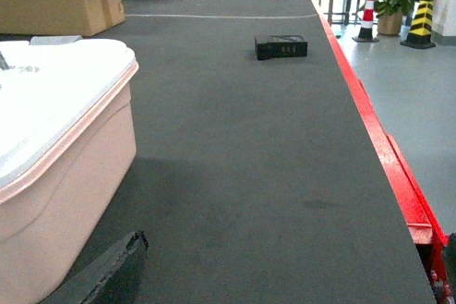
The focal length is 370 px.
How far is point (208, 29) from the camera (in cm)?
128.3
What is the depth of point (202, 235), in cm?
40.4
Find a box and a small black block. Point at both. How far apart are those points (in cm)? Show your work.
Box: at (59, 187), depth ≈ 31.0 cm
Small black block: at (281, 46), depth ≈ 96.7 cm
Difference in the image plane ≈ 39.1 cm
Depth difference = 96.7 - 31.0 = 65.7 cm
Total distance = sqrt(difference in the image plane^2 + depth difference^2) = sqrt(39.1^2 + 65.7^2) = 76.5 cm
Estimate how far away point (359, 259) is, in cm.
37.4
